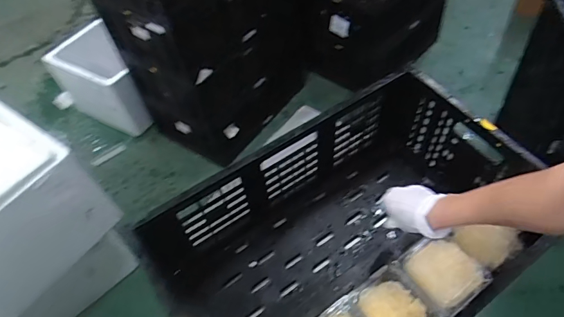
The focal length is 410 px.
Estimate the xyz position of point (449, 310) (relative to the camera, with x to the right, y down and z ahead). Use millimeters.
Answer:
(287, 261, 682)

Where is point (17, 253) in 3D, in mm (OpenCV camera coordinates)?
(-645, 233, 1046)

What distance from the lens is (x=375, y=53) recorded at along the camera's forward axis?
180.0cm

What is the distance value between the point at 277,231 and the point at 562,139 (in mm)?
982

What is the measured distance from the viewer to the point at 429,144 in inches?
33.41

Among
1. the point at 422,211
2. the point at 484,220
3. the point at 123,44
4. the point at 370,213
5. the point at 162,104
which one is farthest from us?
the point at 162,104

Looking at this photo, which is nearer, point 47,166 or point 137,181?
point 47,166

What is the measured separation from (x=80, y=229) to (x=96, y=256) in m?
0.36

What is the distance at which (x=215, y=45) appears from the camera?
4.699ft

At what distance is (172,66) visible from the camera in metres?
1.43

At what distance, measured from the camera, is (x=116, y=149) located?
1880mm

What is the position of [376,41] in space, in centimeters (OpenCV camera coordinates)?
(41.1, -50.8, 174.8)

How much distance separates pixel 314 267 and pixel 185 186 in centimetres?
102.2

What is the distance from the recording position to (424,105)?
800 millimetres

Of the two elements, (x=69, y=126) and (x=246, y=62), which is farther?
(x=69, y=126)

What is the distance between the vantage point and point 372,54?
1.80 meters

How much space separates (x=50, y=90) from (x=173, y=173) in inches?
40.18

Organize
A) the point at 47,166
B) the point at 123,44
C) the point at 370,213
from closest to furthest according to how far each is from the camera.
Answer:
1. the point at 370,213
2. the point at 47,166
3. the point at 123,44

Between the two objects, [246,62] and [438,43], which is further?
[438,43]

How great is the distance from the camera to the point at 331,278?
2.527ft

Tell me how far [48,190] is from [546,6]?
5.001ft

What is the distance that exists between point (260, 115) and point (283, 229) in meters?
0.94

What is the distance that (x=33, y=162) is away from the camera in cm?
102.0
